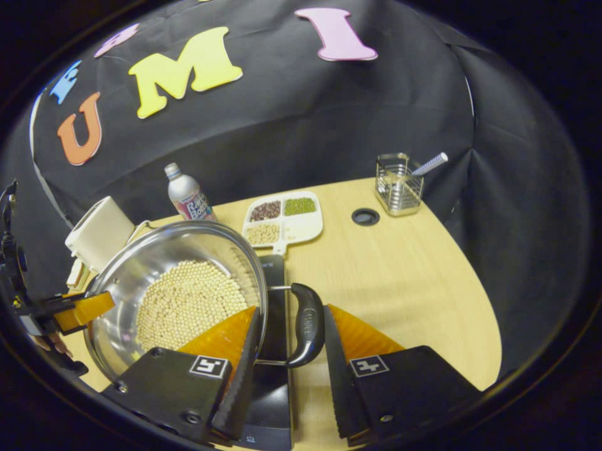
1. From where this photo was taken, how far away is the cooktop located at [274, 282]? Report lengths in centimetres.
The cooktop located at [274, 282] sits about 24.7 cm away.
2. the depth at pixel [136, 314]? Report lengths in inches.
That's 7.2 in.
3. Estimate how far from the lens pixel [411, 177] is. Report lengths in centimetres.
Close to 30.3 cm.
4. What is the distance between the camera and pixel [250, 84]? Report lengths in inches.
Maybe 15.5 in.
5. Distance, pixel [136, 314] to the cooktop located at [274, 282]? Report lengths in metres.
About 0.214 m.
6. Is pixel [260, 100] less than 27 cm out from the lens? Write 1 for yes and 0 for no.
0
